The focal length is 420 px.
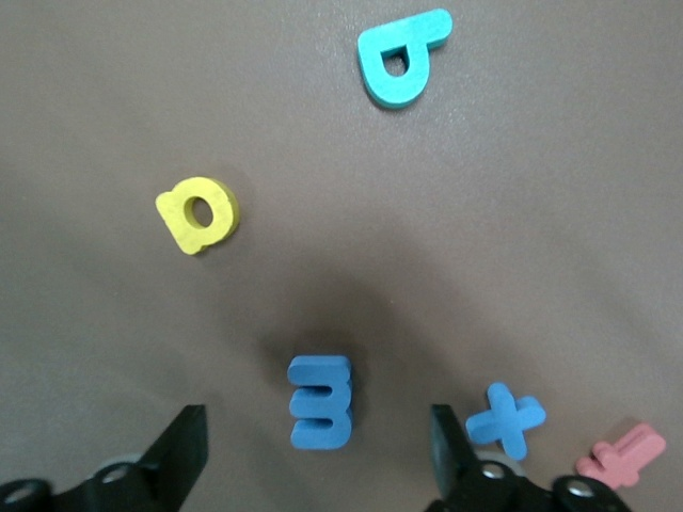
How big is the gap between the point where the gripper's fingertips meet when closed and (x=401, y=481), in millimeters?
46

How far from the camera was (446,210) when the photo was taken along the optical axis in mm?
150

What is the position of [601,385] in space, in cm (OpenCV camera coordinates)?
(10.0, 4.9, 16.0)

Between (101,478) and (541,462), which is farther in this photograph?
(541,462)

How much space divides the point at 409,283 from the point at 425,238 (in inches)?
0.70

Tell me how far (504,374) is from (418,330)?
3.9 cm

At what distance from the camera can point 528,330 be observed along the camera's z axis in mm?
158

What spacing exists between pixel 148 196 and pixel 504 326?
14.3cm

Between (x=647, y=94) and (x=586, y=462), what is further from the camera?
(x=586, y=462)

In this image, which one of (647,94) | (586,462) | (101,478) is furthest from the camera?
(586,462)

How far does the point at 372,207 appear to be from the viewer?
15.1 cm

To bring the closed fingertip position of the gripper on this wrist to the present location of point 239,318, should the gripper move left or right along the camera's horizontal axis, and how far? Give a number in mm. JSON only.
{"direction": "left", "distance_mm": 31}

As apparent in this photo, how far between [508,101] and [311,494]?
6.83 inches

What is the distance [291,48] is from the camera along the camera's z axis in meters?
0.142

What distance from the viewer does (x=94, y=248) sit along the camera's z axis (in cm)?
15.8

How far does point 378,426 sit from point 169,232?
0.369ft

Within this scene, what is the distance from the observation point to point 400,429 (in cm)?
16.8

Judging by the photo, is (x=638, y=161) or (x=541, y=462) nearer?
(x=638, y=161)

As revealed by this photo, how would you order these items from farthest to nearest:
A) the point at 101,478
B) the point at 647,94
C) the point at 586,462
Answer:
the point at 586,462 > the point at 647,94 > the point at 101,478

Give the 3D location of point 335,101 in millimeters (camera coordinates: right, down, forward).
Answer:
(-3, -56, 145)

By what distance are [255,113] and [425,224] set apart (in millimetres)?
73

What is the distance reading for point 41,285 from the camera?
0.530 ft

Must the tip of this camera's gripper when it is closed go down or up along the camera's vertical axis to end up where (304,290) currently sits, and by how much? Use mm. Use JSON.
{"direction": "up", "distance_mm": 51}

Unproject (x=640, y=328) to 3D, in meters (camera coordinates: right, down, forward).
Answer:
(0.112, 0.026, 0.155)

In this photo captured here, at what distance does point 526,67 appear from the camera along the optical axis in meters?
0.140

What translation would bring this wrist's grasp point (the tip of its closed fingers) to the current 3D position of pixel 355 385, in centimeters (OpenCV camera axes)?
(1.5, -1.2, 0.1)

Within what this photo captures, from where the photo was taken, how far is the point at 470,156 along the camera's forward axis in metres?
0.146
